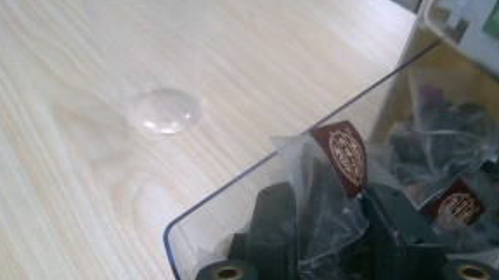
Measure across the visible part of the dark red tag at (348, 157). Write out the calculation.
Physical size: about 1.9 cm
Edge pixels: (330, 125), (363, 182)
Size in the image = sqrt((363 - 330)^2 + (182 - 125)^2) = 66 px
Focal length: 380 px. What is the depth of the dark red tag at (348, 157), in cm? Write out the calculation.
Distance = focal length * physical size / size in the image = 380 * 1.9 / 66 = 10.9 cm
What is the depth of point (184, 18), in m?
0.181
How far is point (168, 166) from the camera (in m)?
0.220
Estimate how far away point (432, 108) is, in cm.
16.8
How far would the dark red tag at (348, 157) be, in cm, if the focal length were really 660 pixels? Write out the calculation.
Distance = focal length * physical size / size in the image = 660 * 1.9 / 66 = 19.0 cm
